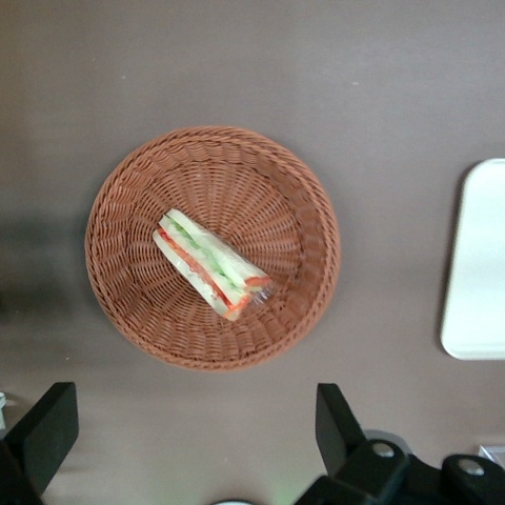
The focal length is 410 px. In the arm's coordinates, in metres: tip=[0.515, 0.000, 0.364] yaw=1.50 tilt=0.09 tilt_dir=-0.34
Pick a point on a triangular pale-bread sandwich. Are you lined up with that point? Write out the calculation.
Triangular pale-bread sandwich: at (208, 264)
Going straight down, the gripper lands at: (225, 231)
Offset right in the image ≈ -0.015 m
Offset up in the image ≈ -0.022 m
Image right, in the arm's axes = (cos(yaw), sin(yaw)) = (cos(1.50), sin(1.50)) = (0.071, 0.997)
Image up, in the arm's axes = (-sin(yaw), cos(yaw)) = (-0.997, 0.071)
Move = offset right × image right + offset up × image up = -0.015 × (0.071, 0.997) + (-0.022) × (-0.997, 0.071) = (0.021, -0.017) m
New position = tip + move = (0.515, 0.000) + (0.021, -0.017) = (0.536, -0.017) m
Distance to move = √(0.021² + (-0.017)²) = 0.027 m
Lined up (within 0.02 m)? 0.027 ≥ 0.02, so no
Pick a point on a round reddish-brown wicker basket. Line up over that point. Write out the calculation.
Round reddish-brown wicker basket: at (301, 225)
Going straight down, the gripper lands at: (225, 231)
Offset right in the image ≈ 0.093 m
Offset up in the image ≈ 0.006 m
Image right, in the arm's axes = (cos(yaw), sin(yaw)) = (cos(1.50), sin(1.50)) = (0.071, 0.997)
Image up, in the arm's axes = (-sin(yaw), cos(yaw)) = (-0.997, 0.071)
Move = offset right × image right + offset up × image up = 0.093 × (0.071, 0.997) + 0.006 × (-0.997, 0.071) = (0.001, 0.093) m
New position = tip + move = (0.515, 0.000) + (0.001, 0.093) = (0.516, 0.093) m
Distance to move = √(0.001² + 0.093²) = 0.093 m
Lined up already (within 0.02 m)? 0.093 ≥ 0.02, so no
